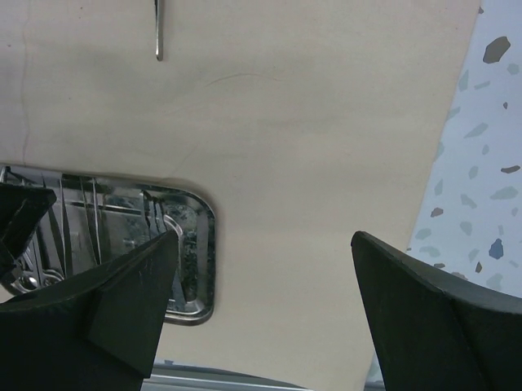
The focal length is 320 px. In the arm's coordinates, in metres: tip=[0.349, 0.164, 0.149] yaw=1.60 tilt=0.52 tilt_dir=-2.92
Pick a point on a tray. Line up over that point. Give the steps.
Tray: at (208, 244)
Where the gripper would land: (283, 164)
Offset right in the image ≈ -0.071 m
Offset up in the image ≈ -0.082 m
Image right, in the arm's axes = (cos(yaw), sin(yaw)) = (cos(1.60), sin(1.60)) = (-0.029, 1.000)
Image up, in the arm's axes = (-sin(yaw), cos(yaw)) = (-1.000, -0.029)
Move = offset right × image right + offset up × image up = -0.071 × (-0.029, 1.000) + (-0.082) × (-1.000, -0.029) = (0.084, -0.069) m
New position = tip + move = (0.349, 0.164) + (0.084, -0.069) = (0.433, 0.095) m
Length of the move = √(0.084² + (-0.069)²) = 0.109 m
Lined up before the move (within 0.02 m)? 0.109 ≥ 0.02, so no
